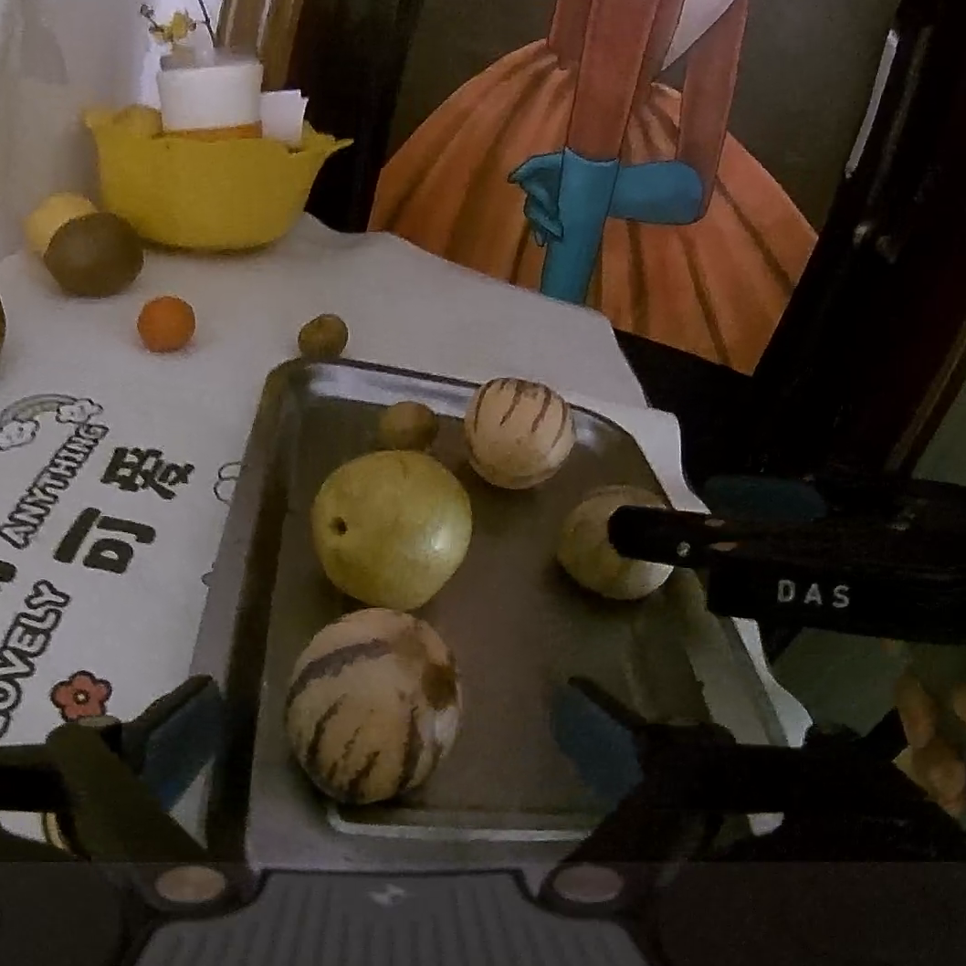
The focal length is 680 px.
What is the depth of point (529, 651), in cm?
24.0
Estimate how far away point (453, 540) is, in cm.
22.0
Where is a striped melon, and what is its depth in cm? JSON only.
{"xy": [375, 691], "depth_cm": 16.1}
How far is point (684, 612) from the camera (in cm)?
26.5
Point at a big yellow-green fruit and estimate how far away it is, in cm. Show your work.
Pixel: (391, 519)
Endpoints: (338, 588), (441, 465)
Size in the image = √((441 − 338)² + (588 − 465)²) = 160 px
Actual size ≈ 5.3 cm
Distance from the camera = focal length × actual size / size in the image = 680 × 5.3 / 160 = 22.5 cm
